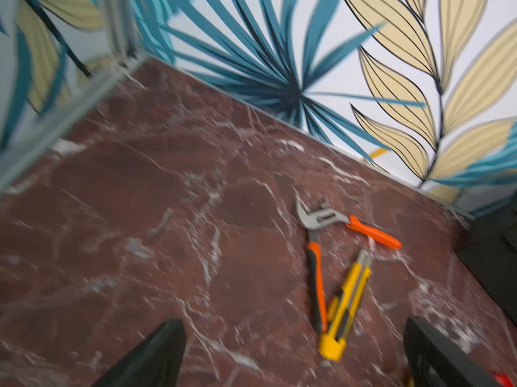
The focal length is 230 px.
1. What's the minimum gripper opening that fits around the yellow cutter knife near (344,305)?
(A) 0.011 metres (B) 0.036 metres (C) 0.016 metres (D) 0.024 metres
(B)
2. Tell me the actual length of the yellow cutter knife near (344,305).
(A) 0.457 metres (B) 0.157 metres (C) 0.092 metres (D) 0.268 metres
(B)
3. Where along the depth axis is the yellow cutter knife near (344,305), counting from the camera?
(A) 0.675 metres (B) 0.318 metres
(B)
